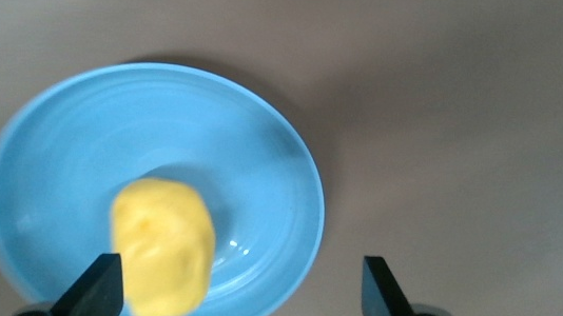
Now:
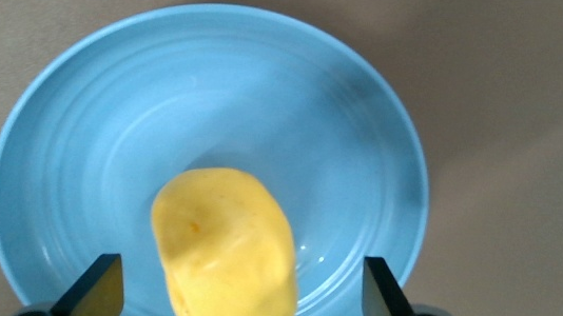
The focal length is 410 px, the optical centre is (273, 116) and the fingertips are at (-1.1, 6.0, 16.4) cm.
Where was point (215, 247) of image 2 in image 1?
[155, 242]
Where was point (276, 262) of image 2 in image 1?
[197, 261]
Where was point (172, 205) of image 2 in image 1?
[130, 204]
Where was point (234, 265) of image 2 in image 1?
[166, 258]
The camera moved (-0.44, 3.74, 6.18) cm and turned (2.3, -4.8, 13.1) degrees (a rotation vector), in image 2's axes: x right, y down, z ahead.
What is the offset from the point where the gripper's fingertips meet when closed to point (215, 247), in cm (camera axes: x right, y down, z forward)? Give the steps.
Same point in image 1: (155, 242)
Lens distortion: small
Without the rotation = (155, 242) rotated by (-2.3, 4.8, -13.1) degrees = (223, 277)
Shift in y = 277 - 247 = 30 px
Pixels from centre = 277 - 116 = 161 px
Depth = (focal length · move down - pixels from centre · move ahead) / shift = (410 · 3.74 - 161 · 6.18) / 30 = (1533.4 - 994.98) / 30 = 538.42 / 30 = 17.9 cm
Right of the camera = (x - centre x) · depth / focal length = (215 - 273) · 17.9 / 410 = -2.5 cm
Down from the camera = (y - centre y) · depth / focal length = (247 - 116) · 17.9 / 410 = 5.7 cm
From the fingertips = (right, down, depth) - fingertips = (-2.5, 5.7, 17.9) - (-1.1, 6.0, 16.4) = (-1.4, -0.3, 1.5) cm
If I closed now, would that point be between the fingertips? maybe
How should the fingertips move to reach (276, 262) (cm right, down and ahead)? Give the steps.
Same point in image 1: (197, 261)
Lens distortion: small
Without the rotation = (197, 261) rotated by (-2.3, 4.8, -13.1) degrees = (268, 288)
Shift in y = 288 - 262 = 26 px
Pixels from centre = 288 - 116 = 172 px
Depth = (focal length · move down - pixels from centre · move ahead) / shift = (410 · 3.74 - 172 · 6.18) / 26 = (1533.4 - 1062.96) / 26 = 470.44 / 26 = 18.1 cm
Right of the camera = (x - centre x) · depth / focal length = (276 - 273) · 18.1 / 410 = 0.1 cm
Down from the camera = (y - centre y) · depth / focal length = (262 - 116) · 18.1 / 410 = 6.4 cm
From the fingertips = (right, down, depth) - fingertips = (0.1, 6.4, 18.1) - (-1.1, 6.0, 16.4) = (1.2, 0.4, 1.7) cm
If I closed now, would that point be between the fingertips? no
